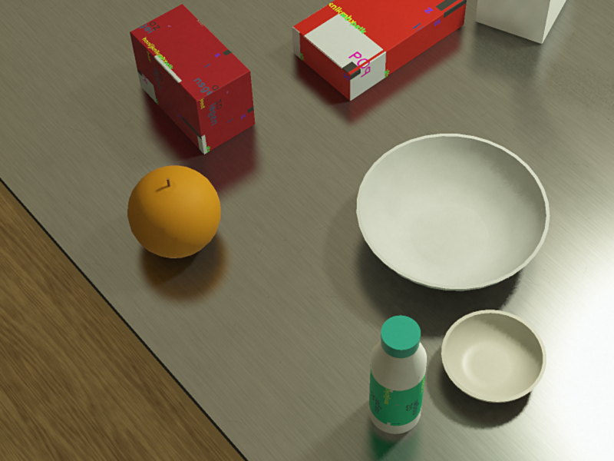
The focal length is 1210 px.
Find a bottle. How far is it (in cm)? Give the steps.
Location: (397, 376)
Opposite edges: (370, 373), (424, 376)
Size in pixels = √((424 - 370)² + (376 - 373)²) = 54 px
Real size ≈ 4.2 cm
Distance = focal length · real size / size in pixels = 1210 · 4.2 / 54 = 94.1 cm
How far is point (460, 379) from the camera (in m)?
1.02
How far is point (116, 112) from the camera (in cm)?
121.8
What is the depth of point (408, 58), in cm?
124.2
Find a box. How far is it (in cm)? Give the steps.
Location: (193, 77)
Opposite edges: (144, 24), (243, 130)
Size in pixels = √((243 - 144)² + (130 - 24)²) = 145 px
Real size ≈ 14.1 cm
Distance = focal length · real size / size in pixels = 1210 · 14.1 / 145 = 117.7 cm
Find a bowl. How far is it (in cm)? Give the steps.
Location: (493, 356)
Opposite edges: (441, 356), (546, 356)
Size in pixels = 546 - 441 = 105 px
Real size ≈ 8.8 cm
Distance = focal length · real size / size in pixels = 1210 · 8.8 / 105 = 101.4 cm
